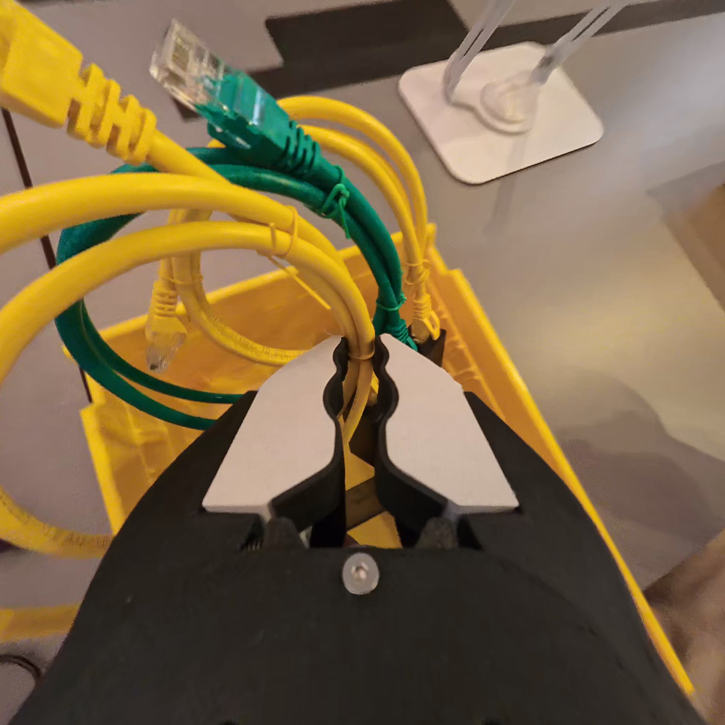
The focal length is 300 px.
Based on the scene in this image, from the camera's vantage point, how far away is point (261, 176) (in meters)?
0.083

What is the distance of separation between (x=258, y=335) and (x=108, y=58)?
0.365 meters

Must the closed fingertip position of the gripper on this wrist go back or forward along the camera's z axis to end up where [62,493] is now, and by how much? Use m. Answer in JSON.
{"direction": "forward", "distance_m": 0.086}

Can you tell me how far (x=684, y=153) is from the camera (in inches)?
15.58

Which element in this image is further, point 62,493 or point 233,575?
point 62,493

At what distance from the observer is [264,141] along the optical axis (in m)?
0.076

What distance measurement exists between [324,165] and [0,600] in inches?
13.64

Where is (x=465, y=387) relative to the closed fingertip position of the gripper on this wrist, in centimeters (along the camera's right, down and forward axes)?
(7.1, 2.7, 6.8)

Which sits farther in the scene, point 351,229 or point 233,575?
point 351,229

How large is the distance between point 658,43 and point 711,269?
1.224 ft

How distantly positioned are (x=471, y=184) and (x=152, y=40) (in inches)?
14.85

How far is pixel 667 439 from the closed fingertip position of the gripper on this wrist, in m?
0.340

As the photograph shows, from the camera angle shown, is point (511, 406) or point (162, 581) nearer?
point (162, 581)

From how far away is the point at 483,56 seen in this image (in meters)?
0.383

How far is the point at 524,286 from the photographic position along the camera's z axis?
0.314 meters

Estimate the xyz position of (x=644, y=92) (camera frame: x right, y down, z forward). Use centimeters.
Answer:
(38.5, -36.8, 41.5)

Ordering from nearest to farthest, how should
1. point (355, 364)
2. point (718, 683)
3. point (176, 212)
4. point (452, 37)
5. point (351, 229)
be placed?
point (176, 212) → point (351, 229) → point (355, 364) → point (718, 683) → point (452, 37)

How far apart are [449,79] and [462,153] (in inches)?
3.13

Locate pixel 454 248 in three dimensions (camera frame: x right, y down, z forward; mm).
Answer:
(95, -118, 314)

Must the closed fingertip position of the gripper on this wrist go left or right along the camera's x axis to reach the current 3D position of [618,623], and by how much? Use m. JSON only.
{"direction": "right", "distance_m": 0.039}

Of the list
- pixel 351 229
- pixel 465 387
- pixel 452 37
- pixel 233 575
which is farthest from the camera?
pixel 452 37

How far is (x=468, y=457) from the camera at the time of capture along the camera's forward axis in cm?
7.3

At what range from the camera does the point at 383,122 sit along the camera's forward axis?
34.3cm

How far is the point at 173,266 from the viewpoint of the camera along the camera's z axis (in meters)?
0.097

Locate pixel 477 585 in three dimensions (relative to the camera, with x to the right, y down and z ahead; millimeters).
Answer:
(18, 35, 47)

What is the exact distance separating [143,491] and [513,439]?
0.179m

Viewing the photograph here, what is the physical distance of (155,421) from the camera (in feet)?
0.627
